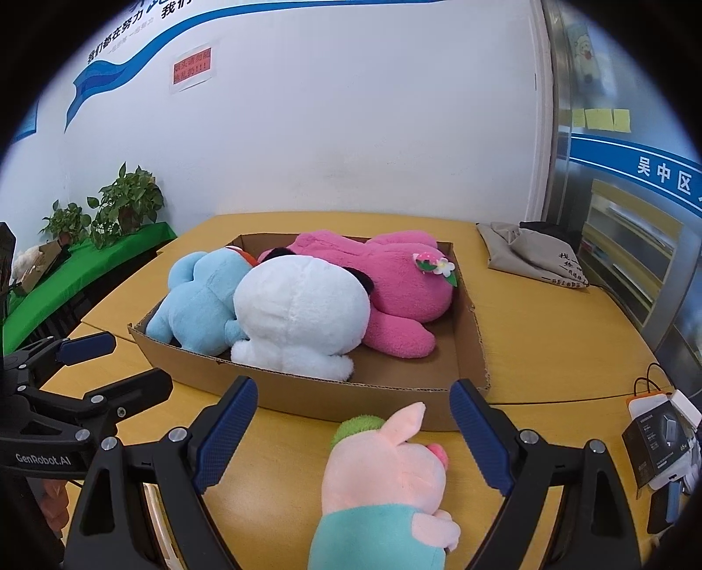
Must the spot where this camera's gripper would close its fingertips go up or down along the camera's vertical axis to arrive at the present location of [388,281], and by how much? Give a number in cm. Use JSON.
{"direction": "up", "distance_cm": 6.7}

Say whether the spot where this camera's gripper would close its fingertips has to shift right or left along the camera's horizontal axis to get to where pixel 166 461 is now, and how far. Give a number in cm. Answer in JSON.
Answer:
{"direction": "left", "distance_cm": 5.6}

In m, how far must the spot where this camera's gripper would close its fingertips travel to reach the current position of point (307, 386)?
0.126

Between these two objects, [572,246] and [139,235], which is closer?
[572,246]

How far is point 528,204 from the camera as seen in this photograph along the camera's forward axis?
2.711ft

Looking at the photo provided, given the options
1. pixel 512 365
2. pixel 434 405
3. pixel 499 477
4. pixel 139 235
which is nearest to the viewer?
pixel 499 477

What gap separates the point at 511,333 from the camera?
1.309 feet

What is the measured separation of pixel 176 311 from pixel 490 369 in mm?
439

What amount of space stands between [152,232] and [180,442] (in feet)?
4.580

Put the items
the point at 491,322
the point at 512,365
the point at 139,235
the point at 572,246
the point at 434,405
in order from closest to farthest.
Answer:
the point at 434,405
the point at 512,365
the point at 491,322
the point at 572,246
the point at 139,235

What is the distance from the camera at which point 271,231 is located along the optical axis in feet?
2.684

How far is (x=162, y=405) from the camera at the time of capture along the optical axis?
0.914ft

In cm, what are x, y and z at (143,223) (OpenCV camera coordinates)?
(-107.8, -41.3, 104.2)

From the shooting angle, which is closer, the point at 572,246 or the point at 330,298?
the point at 330,298

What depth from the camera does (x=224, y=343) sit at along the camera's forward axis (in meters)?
0.331

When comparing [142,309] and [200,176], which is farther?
[200,176]

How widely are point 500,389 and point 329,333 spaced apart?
239 millimetres

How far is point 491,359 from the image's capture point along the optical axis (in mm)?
355

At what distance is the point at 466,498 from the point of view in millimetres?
196

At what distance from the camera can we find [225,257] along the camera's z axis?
351mm

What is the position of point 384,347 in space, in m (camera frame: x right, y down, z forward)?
(0.041, 0.057, 0.350)

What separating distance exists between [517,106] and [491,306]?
0.788 m

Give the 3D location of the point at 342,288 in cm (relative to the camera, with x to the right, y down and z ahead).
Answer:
(-1.1, -1.6, 29.2)

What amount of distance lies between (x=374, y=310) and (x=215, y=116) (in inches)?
41.85

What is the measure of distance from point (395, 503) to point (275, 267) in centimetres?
25.3

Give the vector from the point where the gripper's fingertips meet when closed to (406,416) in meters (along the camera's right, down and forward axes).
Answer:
(0.042, 0.054, 0.071)

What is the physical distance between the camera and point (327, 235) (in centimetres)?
42.8
